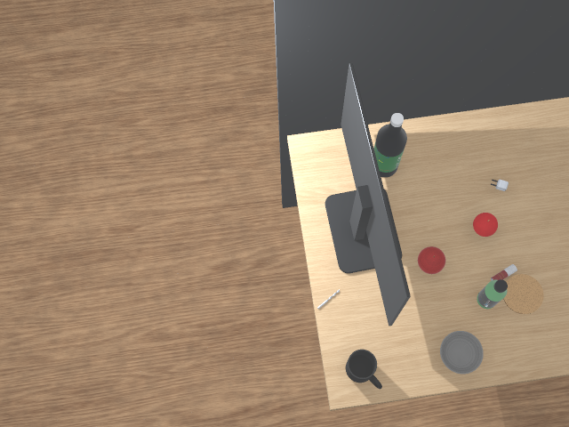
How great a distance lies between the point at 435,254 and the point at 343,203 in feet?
0.925

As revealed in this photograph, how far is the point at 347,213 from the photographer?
7.199 feet

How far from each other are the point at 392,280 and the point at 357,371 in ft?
1.107

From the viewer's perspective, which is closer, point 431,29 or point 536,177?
point 431,29

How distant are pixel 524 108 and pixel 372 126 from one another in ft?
1.412

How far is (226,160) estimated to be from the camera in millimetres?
3261

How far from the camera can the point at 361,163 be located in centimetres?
197.5

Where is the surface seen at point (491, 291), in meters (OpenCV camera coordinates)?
(0.504, 0.190, 2.008)

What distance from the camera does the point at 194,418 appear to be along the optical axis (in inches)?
116.40

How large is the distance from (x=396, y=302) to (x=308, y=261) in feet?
1.216

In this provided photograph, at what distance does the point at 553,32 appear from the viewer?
7.020ft

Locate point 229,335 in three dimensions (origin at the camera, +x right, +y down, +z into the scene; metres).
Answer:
(-0.202, 0.452, 3.047)

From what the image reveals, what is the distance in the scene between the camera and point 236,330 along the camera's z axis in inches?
120.18

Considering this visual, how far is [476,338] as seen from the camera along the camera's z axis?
207.5 cm

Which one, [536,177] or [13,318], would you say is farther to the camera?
[13,318]

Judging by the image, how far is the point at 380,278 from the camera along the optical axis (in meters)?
2.028

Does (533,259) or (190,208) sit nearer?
(533,259)
